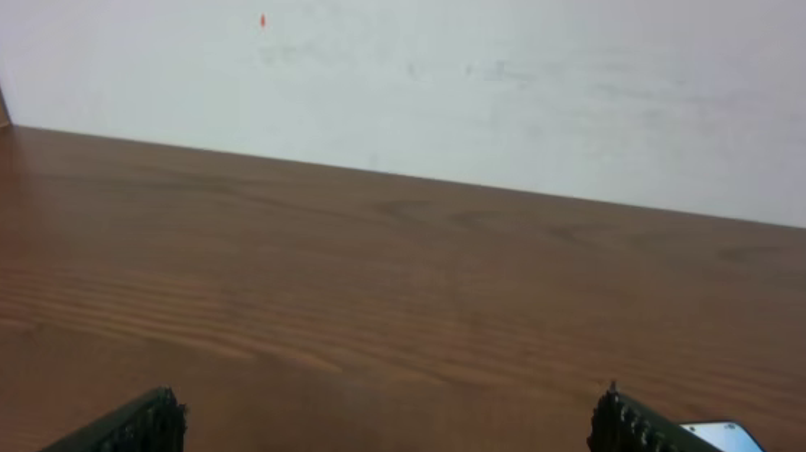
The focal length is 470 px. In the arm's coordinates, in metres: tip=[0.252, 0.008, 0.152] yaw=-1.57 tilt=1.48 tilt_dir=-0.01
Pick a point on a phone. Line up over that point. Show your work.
Phone: pixel (724, 435)
Going straight down, the gripper lands: below the picture
Error right in the picture ≈ 0.231 m
Error up in the picture ≈ 0.126 m
Picture right, in the arm's axes = (cos(yaw), sin(yaw)) = (cos(-1.57), sin(-1.57)) = (0.001, -1.000)
Picture up, in the arm's axes = (-sin(yaw), cos(yaw)) = (1.000, 0.001)
Move = error right * picture right + error up * picture up = 0.231 * (0.001, -1.000) + 0.126 * (1.000, 0.001) = (0.126, -0.231) m
New position = tip + move = (0.252, 0.008) + (0.126, -0.231) = (0.378, -0.223) m
Length of the move = sqrt(0.126^2 + (-0.231)^2) = 0.263 m
Lined up to begin with (within 0.02 m)? 0.263 >= 0.02, so no
